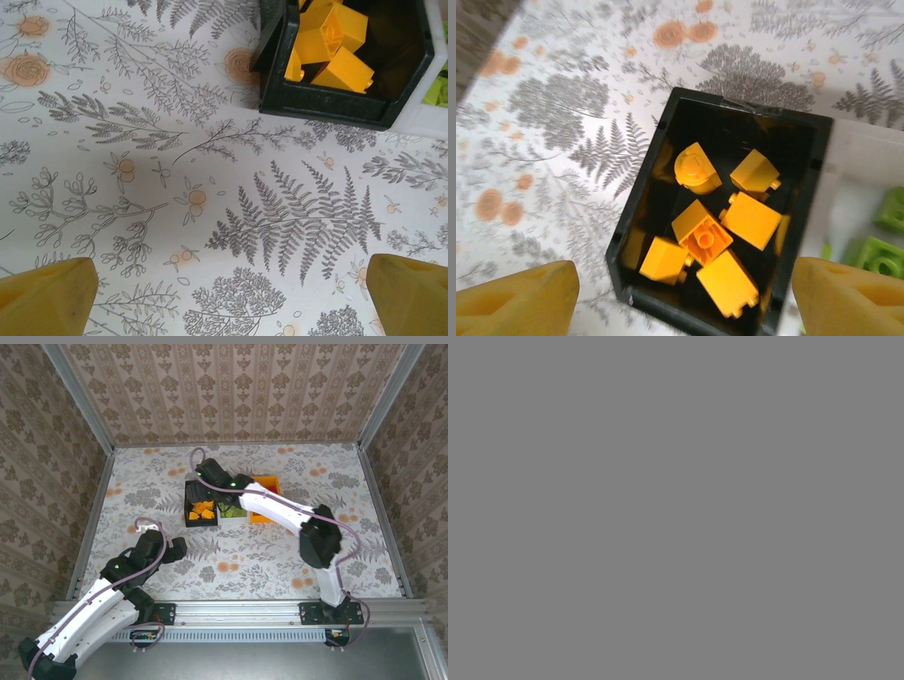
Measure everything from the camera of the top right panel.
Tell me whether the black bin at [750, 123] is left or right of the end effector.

That's right.

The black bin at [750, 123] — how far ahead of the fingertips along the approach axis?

I'd say 0.133 m.

